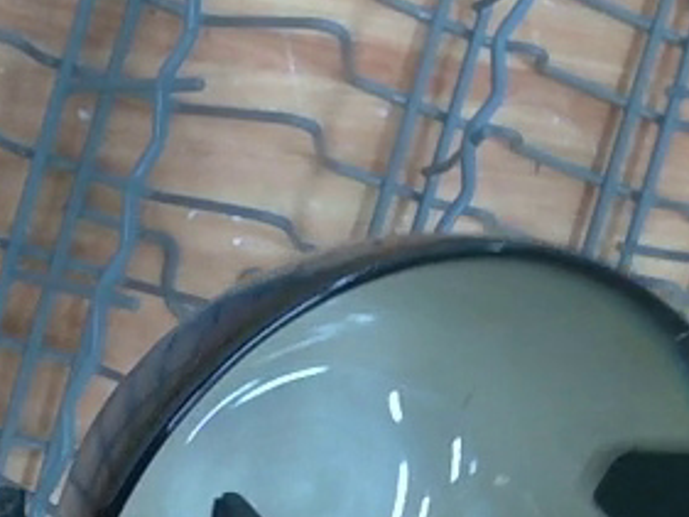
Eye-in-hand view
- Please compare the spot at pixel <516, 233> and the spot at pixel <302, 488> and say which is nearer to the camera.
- Depth-wise, of the spot at pixel <516, 233> and the spot at pixel <302, 488>, the nearer is the spot at pixel <302, 488>.
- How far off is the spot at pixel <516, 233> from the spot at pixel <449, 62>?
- The segment joining the spot at pixel <449, 62> and the spot at pixel <516, 233> has a length of 0.065 meters.
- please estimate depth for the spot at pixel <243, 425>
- The estimated depth of the spot at pixel <243, 425> from the camera is 0.196 meters.
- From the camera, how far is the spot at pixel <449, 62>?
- In this image, the depth of the spot at pixel <449, 62> is roughly 0.388 meters.
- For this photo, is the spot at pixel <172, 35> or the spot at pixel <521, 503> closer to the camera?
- Of the spot at pixel <172, 35> and the spot at pixel <521, 503>, the lower depth value goes to the spot at pixel <521, 503>.
